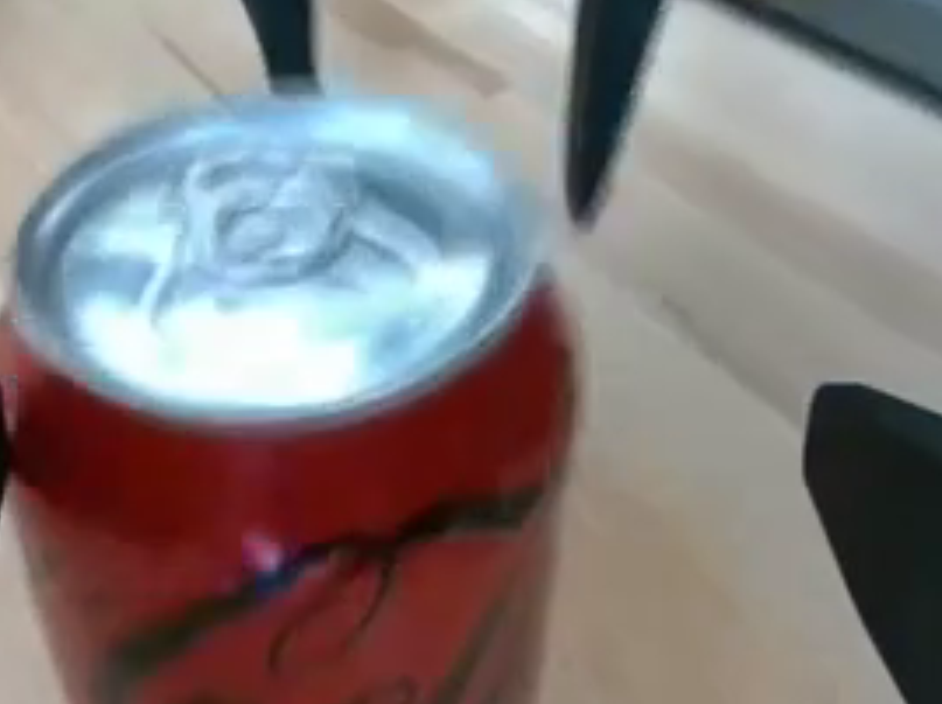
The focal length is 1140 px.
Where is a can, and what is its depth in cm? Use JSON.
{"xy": [281, 471], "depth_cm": 9.5}
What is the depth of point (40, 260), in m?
0.110
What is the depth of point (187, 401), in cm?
9.6
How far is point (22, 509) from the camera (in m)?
0.109
